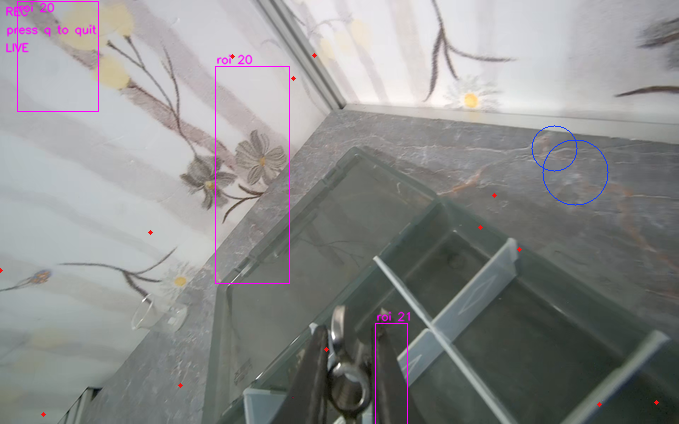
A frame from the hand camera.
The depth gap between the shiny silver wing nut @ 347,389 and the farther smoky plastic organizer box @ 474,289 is 8.8 cm.
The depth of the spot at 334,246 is 30.5 cm.
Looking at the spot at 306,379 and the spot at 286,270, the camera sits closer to the spot at 306,379.
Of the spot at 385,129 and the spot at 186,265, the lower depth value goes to the spot at 385,129.
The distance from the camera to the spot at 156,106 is 37.8 cm.
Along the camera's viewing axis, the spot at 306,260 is 31.8 cm out.
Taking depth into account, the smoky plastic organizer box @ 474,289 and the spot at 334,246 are 17.9 cm apart.
